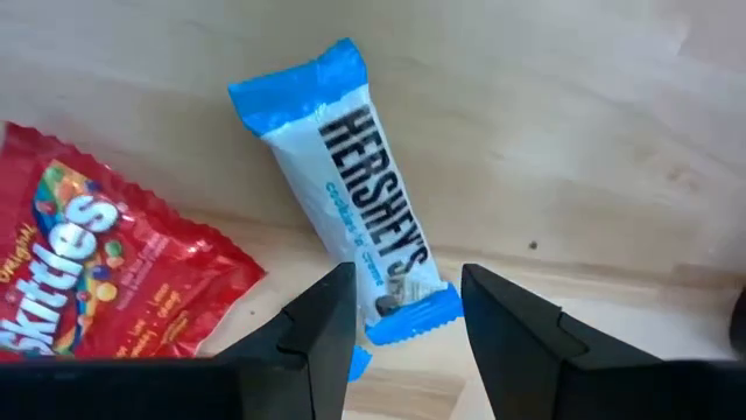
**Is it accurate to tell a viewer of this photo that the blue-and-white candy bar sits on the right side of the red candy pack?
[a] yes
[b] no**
[a] yes

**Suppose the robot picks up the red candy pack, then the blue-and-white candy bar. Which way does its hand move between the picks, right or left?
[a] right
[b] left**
[a] right

